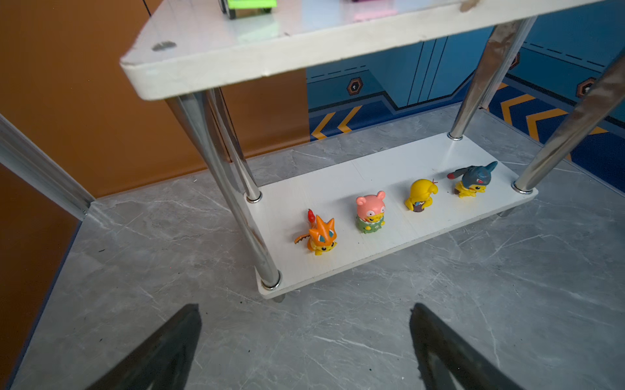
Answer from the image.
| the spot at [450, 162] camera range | 44.5 centimetres |
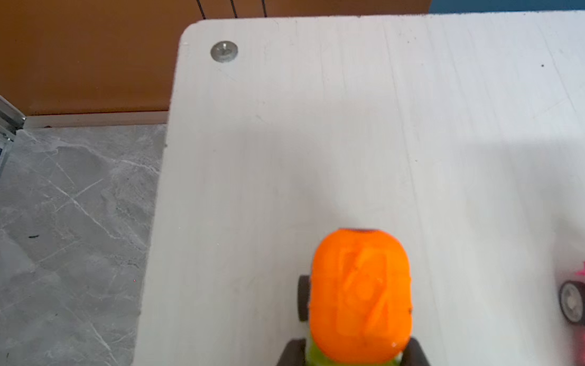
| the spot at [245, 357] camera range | 11.7 centimetres |
